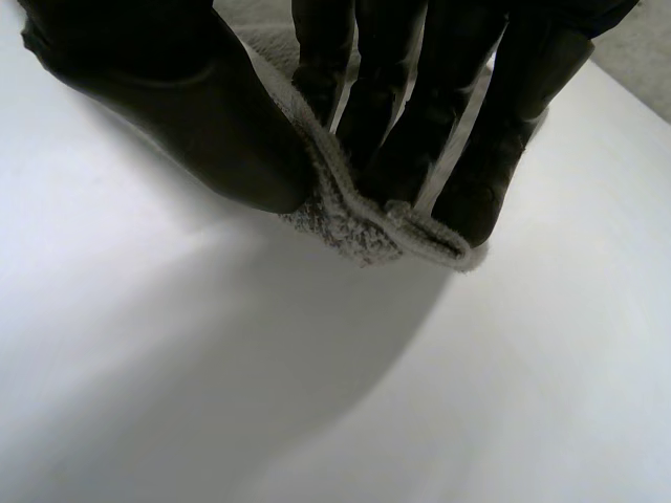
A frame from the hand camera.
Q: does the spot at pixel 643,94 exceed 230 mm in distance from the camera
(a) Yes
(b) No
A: a
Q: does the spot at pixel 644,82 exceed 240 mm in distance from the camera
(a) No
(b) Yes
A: b
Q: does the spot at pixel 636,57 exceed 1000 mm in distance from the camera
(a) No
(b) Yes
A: a
